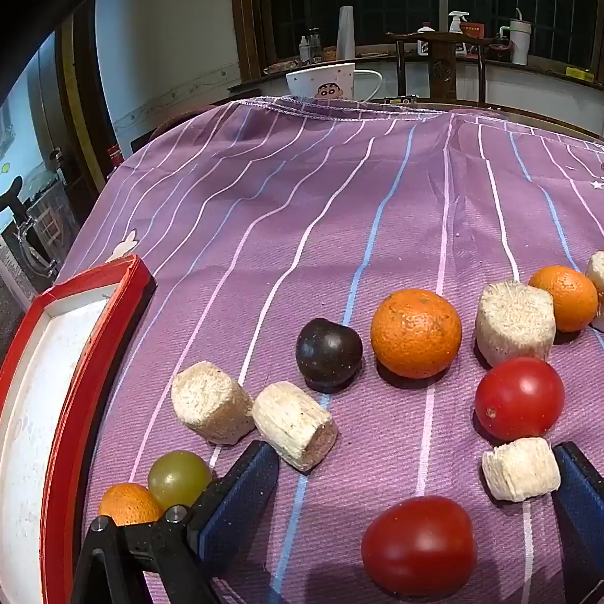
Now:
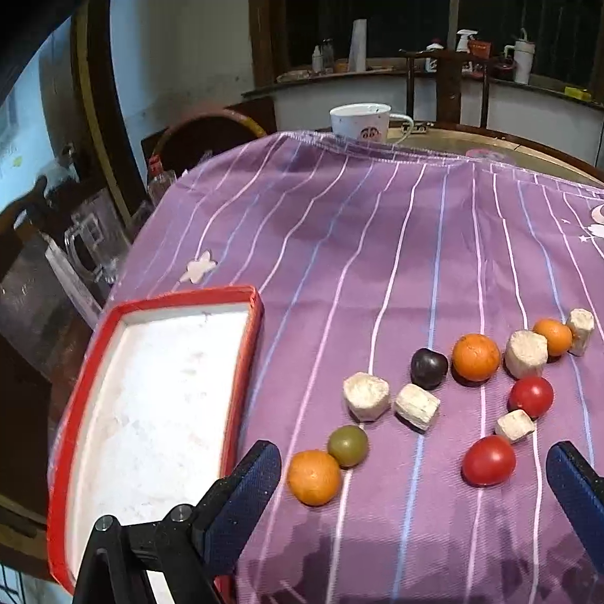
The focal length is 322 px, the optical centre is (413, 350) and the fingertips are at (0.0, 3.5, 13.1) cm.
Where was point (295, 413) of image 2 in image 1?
[147, 421]
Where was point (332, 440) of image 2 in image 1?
[153, 472]
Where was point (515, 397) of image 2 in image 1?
[484, 401]
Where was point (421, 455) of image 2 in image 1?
[299, 515]
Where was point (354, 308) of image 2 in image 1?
[255, 270]
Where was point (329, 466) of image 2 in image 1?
[147, 513]
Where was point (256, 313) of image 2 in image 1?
[132, 288]
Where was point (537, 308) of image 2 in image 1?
[537, 258]
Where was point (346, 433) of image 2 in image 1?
[173, 463]
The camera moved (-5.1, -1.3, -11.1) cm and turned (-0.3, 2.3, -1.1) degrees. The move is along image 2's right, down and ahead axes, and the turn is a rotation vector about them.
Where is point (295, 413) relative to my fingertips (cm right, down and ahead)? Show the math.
Same point in image 1: (147, 421)
Lens distortion: too large to triangulate
Estimated depth ≈ 22.1 cm
Right of the camera ≈ -8.6 cm
Down from the camera ≈ 4.6 cm
Offset = (right, down, depth) - fingertips = (-8.6, 4.6, 22.1) - (0.0, 3.5, 13.1) = (-8.6, 1.1, 9.0) cm
Would closing now pinch that exact spot? no
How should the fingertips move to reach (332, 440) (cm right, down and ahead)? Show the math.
Same point in image 1: (153, 472)
Lens distortion: too large to triangulate
Estimated depth ≈ 19.5 cm
Right of the camera ≈ -5.2 cm
Down from the camera ≈ 5.7 cm
Offset = (right, down, depth) - fingertips = (-5.2, 5.7, 19.5) - (0.0, 3.5, 13.1) = (-5.2, 2.2, 6.4) cm
Would closing now pinch that exact spot? no
